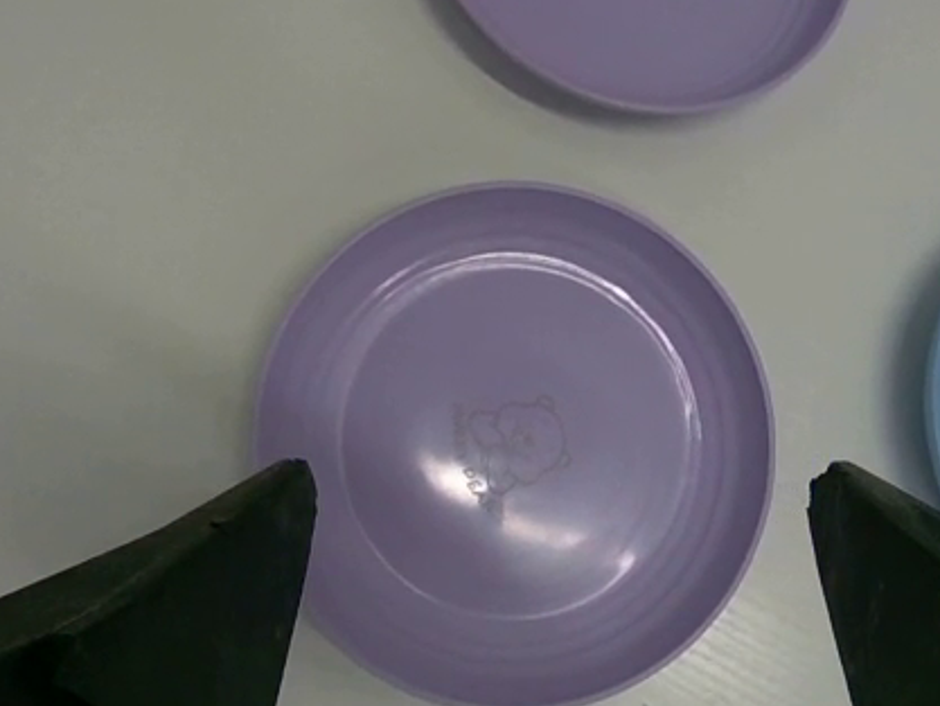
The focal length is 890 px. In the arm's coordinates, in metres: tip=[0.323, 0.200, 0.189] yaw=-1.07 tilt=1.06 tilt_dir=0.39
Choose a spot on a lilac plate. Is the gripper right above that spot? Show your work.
Lilac plate: at (517, 386)
Spot straight below the gripper: (462, 506)
Error right in the picture ≈ 0.021 m
Error up in the picture ≈ 0.048 m
Picture right, in the arm's axes = (cos(yaw), sin(yaw)) = (cos(-1.07), sin(-1.07)) = (0.480, -0.877)
Picture up, in the arm's axes = (-sin(yaw), cos(yaw)) = (0.877, 0.480)
Move = error right × picture right + error up × picture up = 0.021 × (0.480, -0.877) + 0.048 × (0.877, 0.480) = (0.052, 0.005) m
Target = tip + move = (0.323, 0.200) + (0.052, 0.005) = (0.375, 0.205) m
Length of the move = √(0.052² + 0.005²) = 0.052 m
Lined up (within 0.02 m)? 0.052 ≥ 0.02, so no
